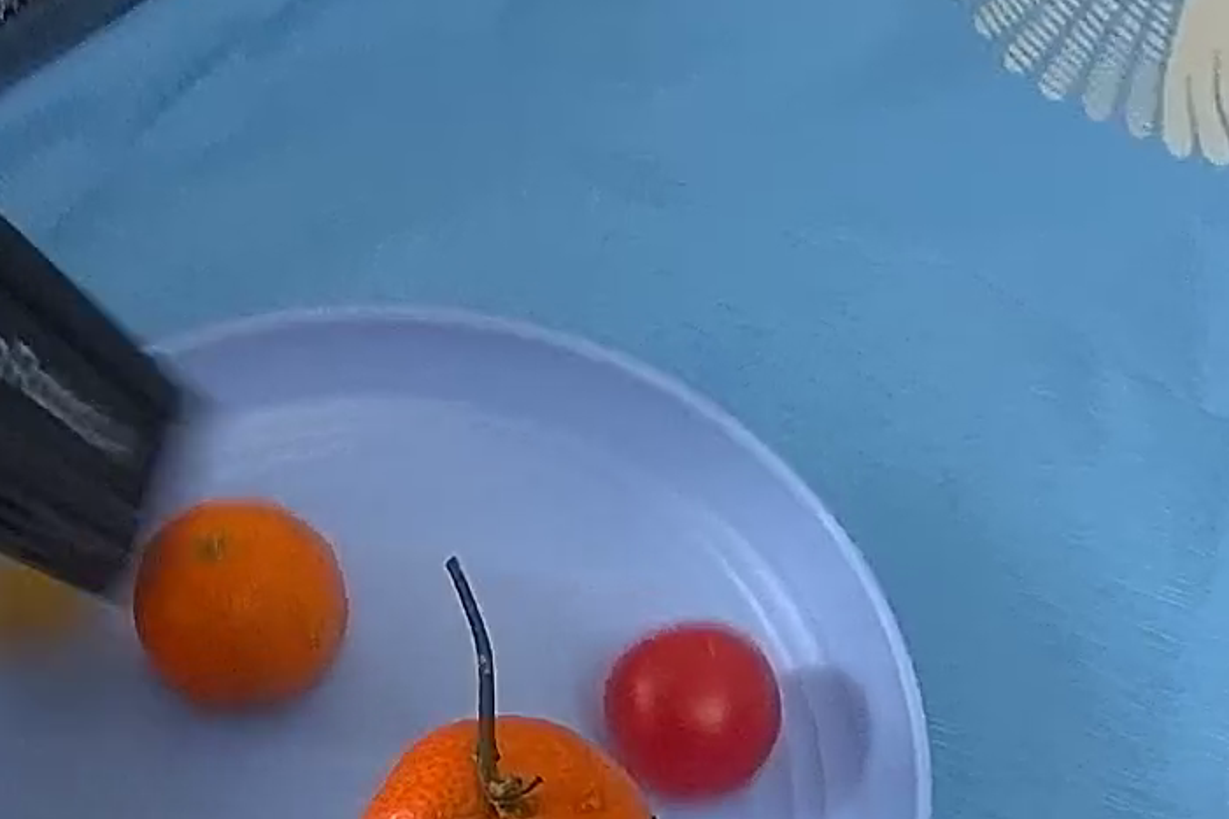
[request] Suppose the robot wants the small orange fruit at (239, 583) to leave its view as fast as possible. Should it rotate the camera left or right?
[1] right
[2] left
[reply] [1]
[request] Which side edge of the image, right or left, would the small orange fruit at (239, 583) reach first if pushed sideways along the shortest route out?
[1] left
[2] right
[reply] [1]
